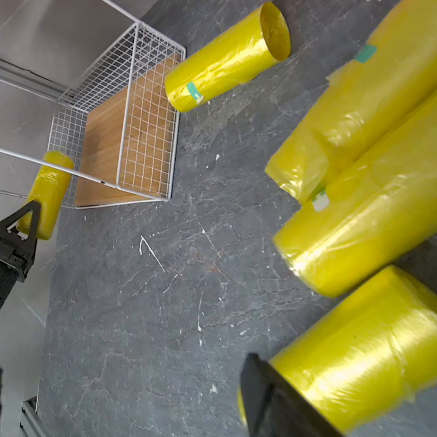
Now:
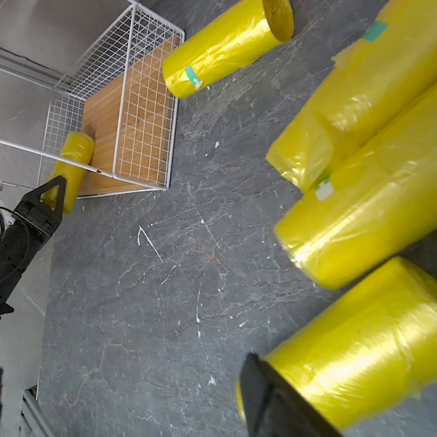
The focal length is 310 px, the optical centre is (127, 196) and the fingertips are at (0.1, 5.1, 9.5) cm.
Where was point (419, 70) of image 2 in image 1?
[407, 90]
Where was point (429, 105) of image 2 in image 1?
[417, 122]
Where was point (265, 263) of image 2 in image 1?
[265, 273]
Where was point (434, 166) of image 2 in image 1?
[423, 179]
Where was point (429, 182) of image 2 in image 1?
[418, 194]
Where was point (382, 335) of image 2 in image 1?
[377, 340]
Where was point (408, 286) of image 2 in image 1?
[401, 293]
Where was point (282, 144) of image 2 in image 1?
[280, 157]
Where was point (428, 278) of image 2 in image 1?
[421, 286]
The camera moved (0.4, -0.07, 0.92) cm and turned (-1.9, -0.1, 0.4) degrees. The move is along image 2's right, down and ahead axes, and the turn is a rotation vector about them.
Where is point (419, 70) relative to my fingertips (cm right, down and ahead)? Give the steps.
Same point in image 1: (407, 90)
Lens distortion: small
With the camera's turn undone = (407, 90) rotated by (1.9, 0.1, -0.4) degrees = (411, 76)
Parallax in x = 411 − 419 = -8 px, too small to triangulate
Estimated depth ≈ 16.3 cm
Right of the camera ≈ 15.4 cm
Down from the camera ≈ -6.2 cm
Offset = (right, down, depth) − fingertips = (15.4, -6.2, 16.3) − (0.1, 5.1, 9.5) = (15.3, -11.3, 6.8) cm
Would closing now pinch that exact spot? no
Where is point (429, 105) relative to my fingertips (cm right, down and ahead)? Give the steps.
Same point in image 1: (417, 122)
Lens distortion: small
With the camera's turn undone = (417, 122) rotated by (1.9, 0.1, -0.4) degrees = (420, 109)
Parallax in x = 420 − 429 = -9 px, too small to triangulate
Estimated depth ≈ 15.4 cm
Right of the camera ≈ 15.1 cm
Down from the camera ≈ -4.2 cm
Offset = (right, down, depth) − fingertips = (15.1, -4.2, 15.4) − (0.1, 5.1, 9.5) = (15.0, -9.3, 5.9) cm
Would closing now pinch that exact spot? no
